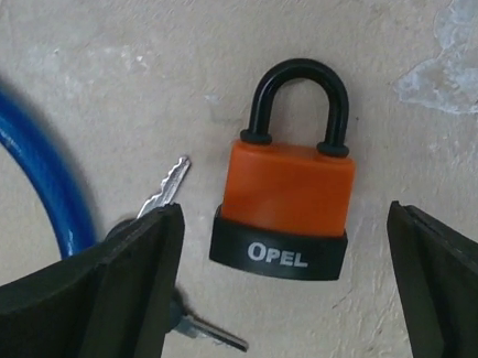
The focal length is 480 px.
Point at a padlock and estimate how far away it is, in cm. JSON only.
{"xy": [279, 239], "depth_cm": 15.6}
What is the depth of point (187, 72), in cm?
16.5
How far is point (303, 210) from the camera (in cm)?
15.7
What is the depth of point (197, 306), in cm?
19.1
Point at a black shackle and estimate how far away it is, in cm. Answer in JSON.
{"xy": [299, 68], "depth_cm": 15.5}
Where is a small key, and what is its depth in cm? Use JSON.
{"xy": [188, 323], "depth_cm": 19.0}
